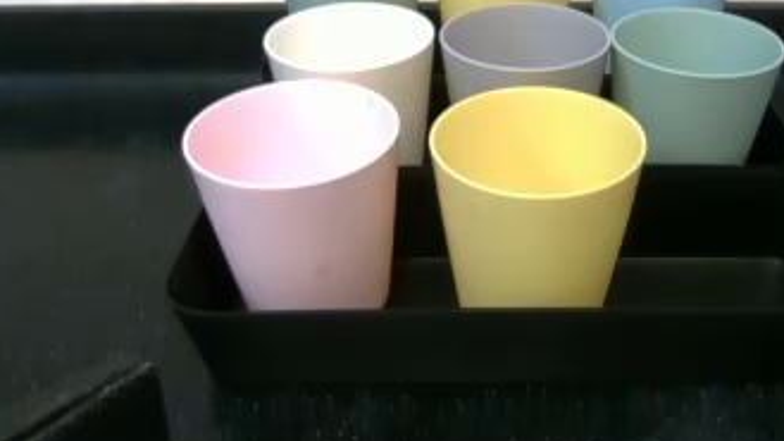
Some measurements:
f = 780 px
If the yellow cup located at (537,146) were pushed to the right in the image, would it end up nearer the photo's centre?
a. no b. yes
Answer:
a
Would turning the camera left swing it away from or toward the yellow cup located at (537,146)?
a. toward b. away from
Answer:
b
